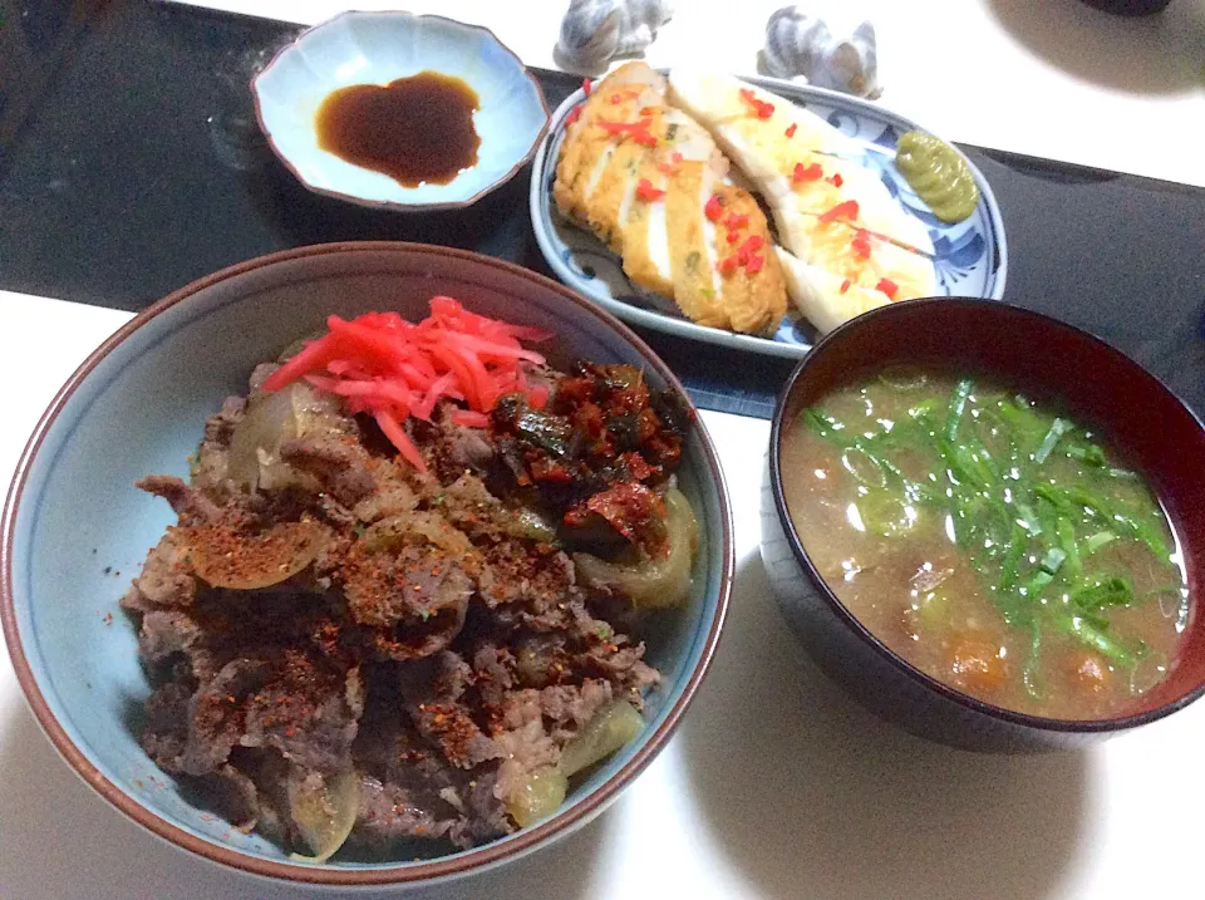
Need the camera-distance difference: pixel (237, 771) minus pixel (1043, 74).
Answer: -23.3 centimetres
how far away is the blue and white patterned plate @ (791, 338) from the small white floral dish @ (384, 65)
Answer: 19.4 centimetres
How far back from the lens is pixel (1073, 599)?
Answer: 31.4 centimetres
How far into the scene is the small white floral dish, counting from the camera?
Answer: 46.6 centimetres
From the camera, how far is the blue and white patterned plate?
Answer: 40.5 centimetres
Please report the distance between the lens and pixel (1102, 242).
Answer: 44.9 centimetres
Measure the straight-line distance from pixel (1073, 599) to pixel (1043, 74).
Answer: 28.6 centimetres
